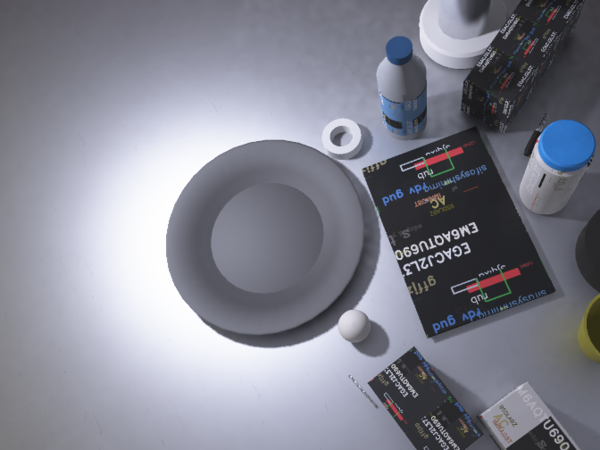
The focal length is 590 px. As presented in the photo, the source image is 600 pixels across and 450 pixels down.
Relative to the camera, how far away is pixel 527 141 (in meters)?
0.774

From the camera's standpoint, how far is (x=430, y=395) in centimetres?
62.8

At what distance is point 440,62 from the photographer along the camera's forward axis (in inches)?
32.59

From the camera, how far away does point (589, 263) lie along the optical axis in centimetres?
66.6

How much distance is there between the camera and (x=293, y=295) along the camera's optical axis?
0.764 meters

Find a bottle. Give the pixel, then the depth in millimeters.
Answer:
(403, 90), 696 millimeters

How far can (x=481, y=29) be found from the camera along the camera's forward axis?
791mm

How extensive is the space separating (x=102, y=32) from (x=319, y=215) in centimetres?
49.4

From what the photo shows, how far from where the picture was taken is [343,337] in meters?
0.716

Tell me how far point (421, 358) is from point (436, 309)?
0.306ft

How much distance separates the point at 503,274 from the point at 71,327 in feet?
1.880

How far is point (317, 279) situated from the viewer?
76.3 centimetres

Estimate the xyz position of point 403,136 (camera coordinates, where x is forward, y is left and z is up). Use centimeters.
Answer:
(79.9, -14.0, 12.1)

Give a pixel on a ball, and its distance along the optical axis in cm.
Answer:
(354, 326), 70.4 cm

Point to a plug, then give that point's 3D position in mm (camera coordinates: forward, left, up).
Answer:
[535,136], at (764, -309, 117)

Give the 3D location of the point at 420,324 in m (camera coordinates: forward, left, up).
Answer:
(0.727, -0.150, -0.123)
